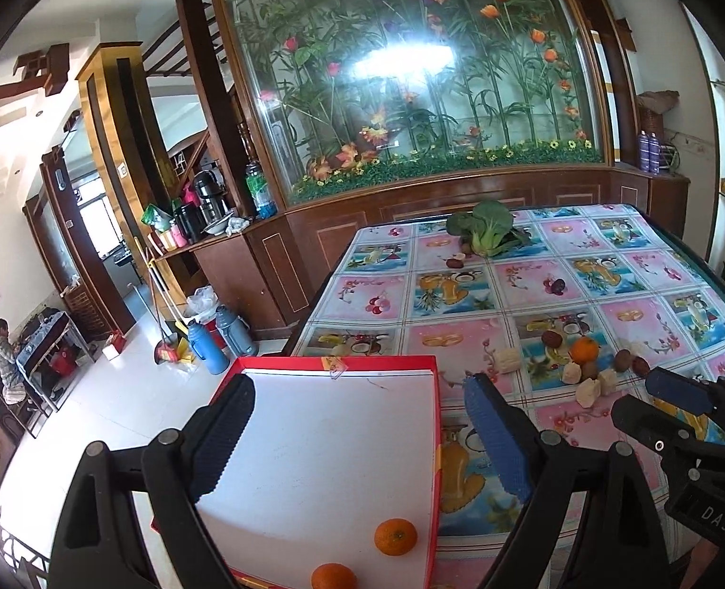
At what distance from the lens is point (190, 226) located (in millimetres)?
1340

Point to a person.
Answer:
(4,361)

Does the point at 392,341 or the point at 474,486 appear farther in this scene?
the point at 392,341

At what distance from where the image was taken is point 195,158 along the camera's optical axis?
1.495 metres

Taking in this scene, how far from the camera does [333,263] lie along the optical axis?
148.0 centimetres

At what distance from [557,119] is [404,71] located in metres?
0.759

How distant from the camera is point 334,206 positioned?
1313 millimetres

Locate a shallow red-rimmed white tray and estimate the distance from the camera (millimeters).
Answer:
(428, 413), 257 millimeters

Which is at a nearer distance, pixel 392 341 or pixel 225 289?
pixel 392 341

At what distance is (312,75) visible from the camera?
1047 mm

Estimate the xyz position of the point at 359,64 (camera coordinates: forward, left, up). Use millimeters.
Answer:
(996, 9, 1020)

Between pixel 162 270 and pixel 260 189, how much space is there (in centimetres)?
95.0

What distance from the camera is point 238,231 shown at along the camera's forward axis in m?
1.292

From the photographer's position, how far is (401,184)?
1.205 m

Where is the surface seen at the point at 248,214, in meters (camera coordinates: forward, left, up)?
(1.383, 0.588, 0.415)

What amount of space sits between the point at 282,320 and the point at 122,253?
11.468 ft

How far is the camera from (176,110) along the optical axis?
10.601 ft

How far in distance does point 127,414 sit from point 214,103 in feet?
6.484

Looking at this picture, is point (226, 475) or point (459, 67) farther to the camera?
point (459, 67)
